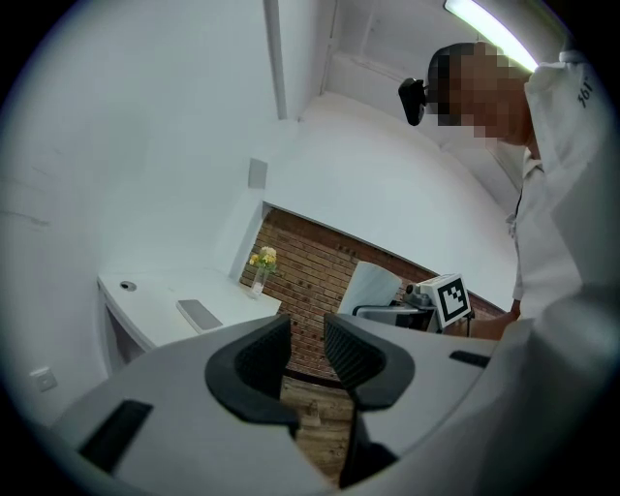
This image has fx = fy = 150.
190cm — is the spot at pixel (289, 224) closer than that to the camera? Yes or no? Yes.
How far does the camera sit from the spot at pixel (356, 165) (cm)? 117.7cm.
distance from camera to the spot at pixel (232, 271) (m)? 1.041m.
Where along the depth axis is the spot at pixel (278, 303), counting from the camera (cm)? 95.6cm.
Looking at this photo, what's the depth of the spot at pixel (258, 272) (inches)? 33.1in.
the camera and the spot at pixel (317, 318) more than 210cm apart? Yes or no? No.
